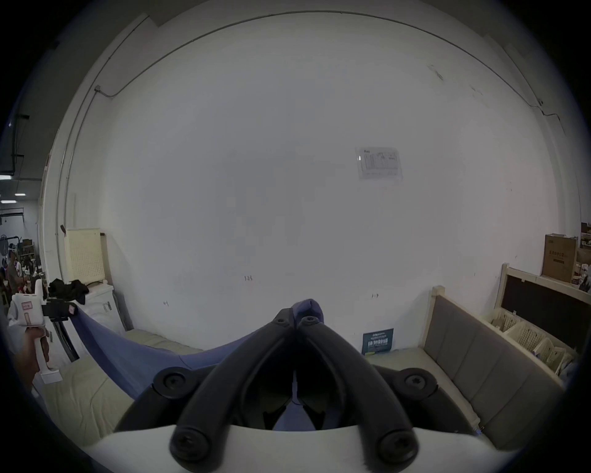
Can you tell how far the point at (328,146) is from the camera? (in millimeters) 739
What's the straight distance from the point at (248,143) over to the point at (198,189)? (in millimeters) 357
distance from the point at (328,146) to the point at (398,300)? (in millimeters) 829
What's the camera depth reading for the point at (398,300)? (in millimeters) 753
